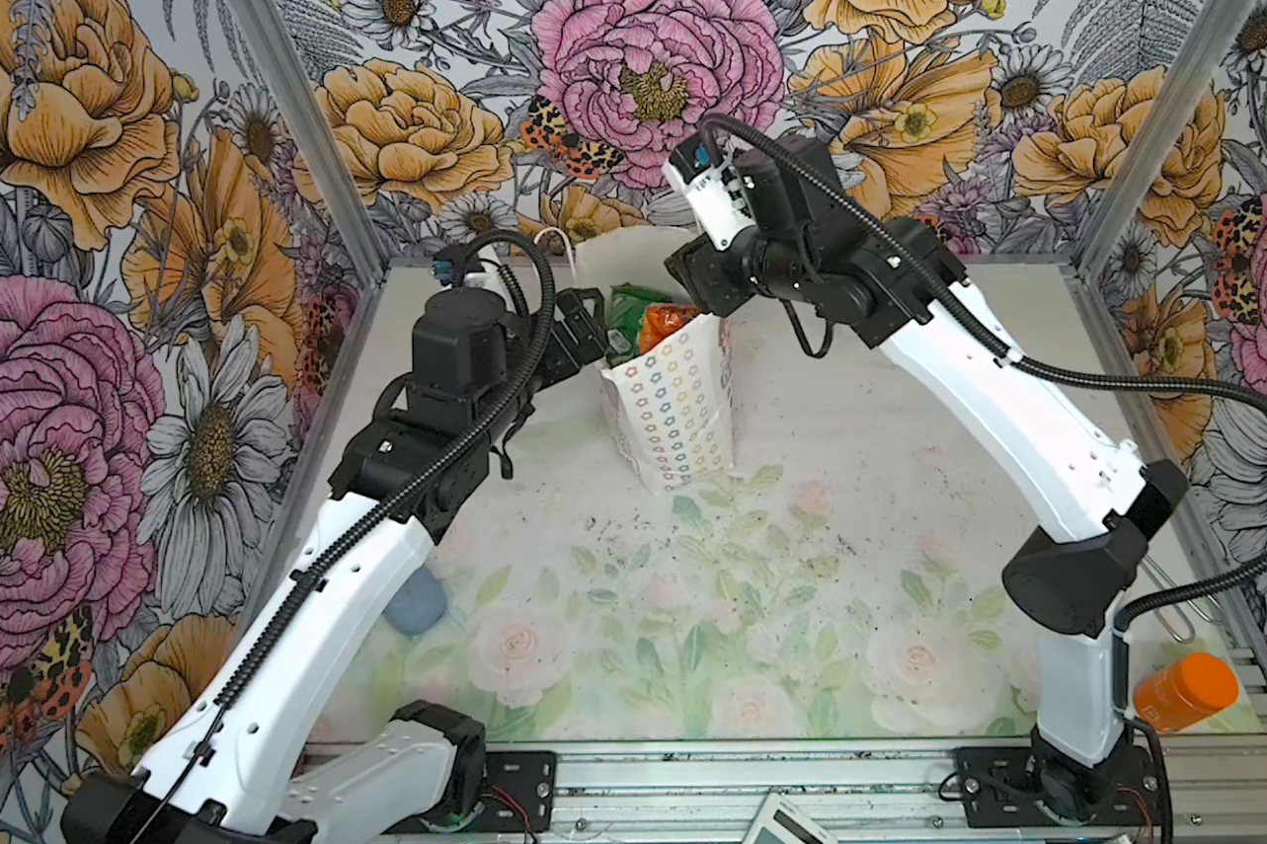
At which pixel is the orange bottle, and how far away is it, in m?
(1194, 688), 0.724 m
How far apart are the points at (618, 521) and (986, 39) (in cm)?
79.0
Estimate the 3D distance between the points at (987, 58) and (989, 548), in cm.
64.0
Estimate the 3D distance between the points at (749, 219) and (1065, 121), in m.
0.681
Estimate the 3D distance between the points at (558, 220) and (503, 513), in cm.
49.0
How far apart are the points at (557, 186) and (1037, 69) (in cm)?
70.9
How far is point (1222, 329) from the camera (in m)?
0.968
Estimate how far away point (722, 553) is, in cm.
91.7
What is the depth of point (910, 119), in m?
1.077
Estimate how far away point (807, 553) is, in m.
0.923
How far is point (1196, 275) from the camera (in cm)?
101.8
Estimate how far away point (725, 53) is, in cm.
99.6
